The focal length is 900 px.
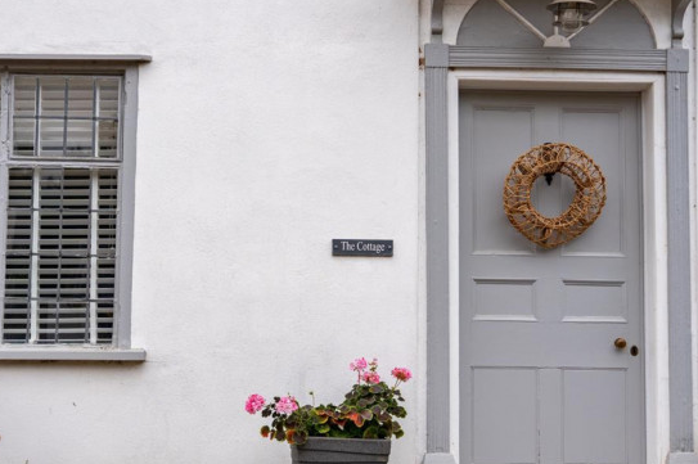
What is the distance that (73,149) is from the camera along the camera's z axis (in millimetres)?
4842

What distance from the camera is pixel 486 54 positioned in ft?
16.3

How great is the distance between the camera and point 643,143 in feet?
16.9

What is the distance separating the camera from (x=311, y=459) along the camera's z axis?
411cm

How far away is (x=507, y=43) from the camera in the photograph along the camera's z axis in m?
5.00

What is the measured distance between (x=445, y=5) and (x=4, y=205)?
2.62 meters

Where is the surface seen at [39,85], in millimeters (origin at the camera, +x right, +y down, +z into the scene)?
(-1696, -802, 4854)

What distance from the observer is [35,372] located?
455cm

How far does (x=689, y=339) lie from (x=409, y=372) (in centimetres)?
155

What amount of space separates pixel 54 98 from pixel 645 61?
3.23m

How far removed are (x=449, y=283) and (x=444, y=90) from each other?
1.03 metres

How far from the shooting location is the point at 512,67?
5.00m

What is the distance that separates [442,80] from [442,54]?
0.45ft

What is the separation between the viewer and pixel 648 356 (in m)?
5.02

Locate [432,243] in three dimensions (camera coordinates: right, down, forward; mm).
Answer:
(438, 64, 4809)

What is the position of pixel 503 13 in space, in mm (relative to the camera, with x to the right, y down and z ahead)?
(831, -1184, 5026)

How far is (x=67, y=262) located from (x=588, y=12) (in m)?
3.13

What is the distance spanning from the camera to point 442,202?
4840 millimetres
